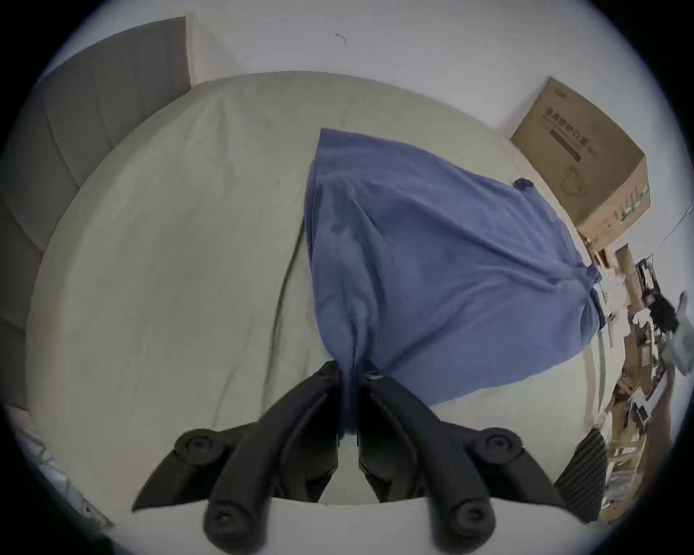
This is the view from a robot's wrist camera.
So how far is point 324,345 from point 230,134?
A. 0.313 meters
B. 2.487 meters
C. 1.246 meters
D. 0.624 meters
Answer: A.
Okay, point 324,345 versus point 321,187: which one's closer to the camera?
A. point 324,345
B. point 321,187
Answer: A.
For this image, is the camera closer to point 434,244 or not, when compared with point 230,134?
A. Yes
B. No
Answer: A.
Say the depth of point 267,107.
A. 0.274 meters
B. 0.143 meters
Answer: A.
Could you estimate how far point 394,214 is from the camera?
A. 0.299 meters
B. 0.109 meters
C. 0.180 meters
Answer: C.
Depth to point 204,410, please.
A. 0.151 meters
B. 0.060 meters
C. 0.038 meters
D. 0.096 meters
Answer: D.
